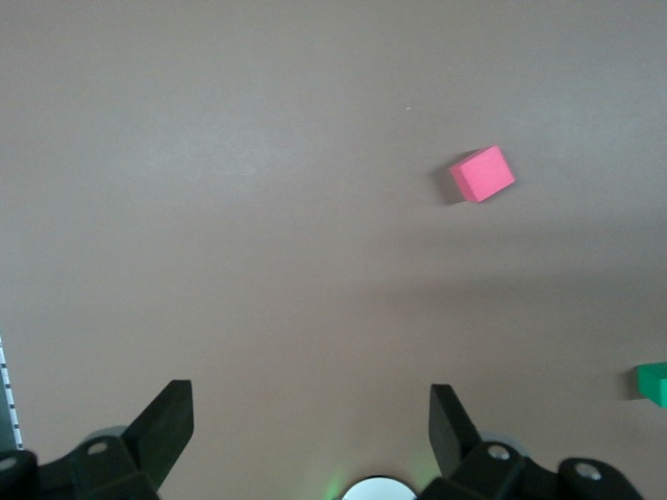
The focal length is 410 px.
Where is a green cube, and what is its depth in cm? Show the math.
Pixel: (651, 375)
Opposite edges: (652, 364), (652, 400)
Size in the image = 400 − 364 = 36 px
Physical size ≈ 5.8 cm
Depth = focal length × physical size ÷ size in the image = 410 × 5.8 ÷ 36 = 66.1 cm
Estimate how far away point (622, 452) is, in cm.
70.5
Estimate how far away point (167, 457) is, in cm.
12.9
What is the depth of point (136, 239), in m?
0.66
